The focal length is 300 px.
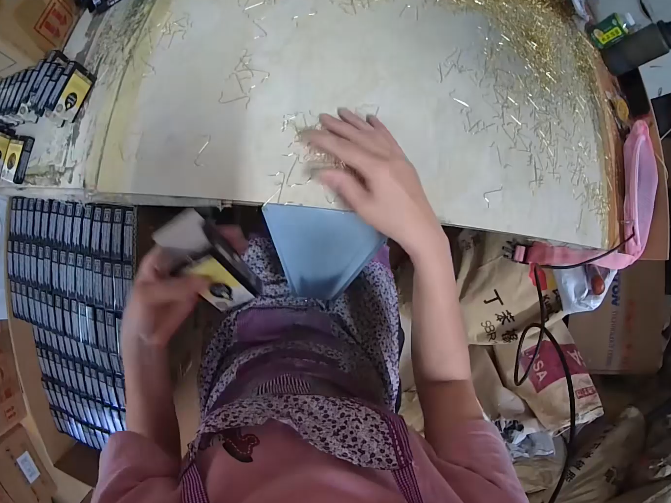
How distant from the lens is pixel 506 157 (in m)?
0.341

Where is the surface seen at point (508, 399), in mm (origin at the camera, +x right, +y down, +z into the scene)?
(541, 458, 737)

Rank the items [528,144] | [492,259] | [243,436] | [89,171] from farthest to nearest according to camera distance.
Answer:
[492,259] → [528,144] → [89,171] → [243,436]

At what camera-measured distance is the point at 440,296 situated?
11.72 inches

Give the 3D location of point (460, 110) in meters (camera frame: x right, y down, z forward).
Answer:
(0.163, -0.178, 0.332)

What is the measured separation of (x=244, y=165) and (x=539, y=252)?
54.6cm

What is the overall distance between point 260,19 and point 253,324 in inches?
17.36

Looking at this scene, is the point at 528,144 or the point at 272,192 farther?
the point at 528,144

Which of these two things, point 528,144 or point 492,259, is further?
point 492,259

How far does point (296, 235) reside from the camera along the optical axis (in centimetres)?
34.4

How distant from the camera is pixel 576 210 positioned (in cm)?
36.0

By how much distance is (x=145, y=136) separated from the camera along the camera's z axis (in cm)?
28.1

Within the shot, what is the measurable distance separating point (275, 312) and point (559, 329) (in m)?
0.953

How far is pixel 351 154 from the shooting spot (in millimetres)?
269

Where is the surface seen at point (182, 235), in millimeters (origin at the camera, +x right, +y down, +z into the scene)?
(-125, -12, 223)

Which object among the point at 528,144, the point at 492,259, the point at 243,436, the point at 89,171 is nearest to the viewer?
the point at 243,436

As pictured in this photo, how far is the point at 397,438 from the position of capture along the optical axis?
228mm

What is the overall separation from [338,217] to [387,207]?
0.242ft

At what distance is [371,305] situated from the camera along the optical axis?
1.713 ft

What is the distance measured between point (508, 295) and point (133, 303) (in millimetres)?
673

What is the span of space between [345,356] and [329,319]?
0.092 metres

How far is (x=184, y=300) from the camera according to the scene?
0.254 meters

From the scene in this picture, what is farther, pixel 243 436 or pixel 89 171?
pixel 89 171
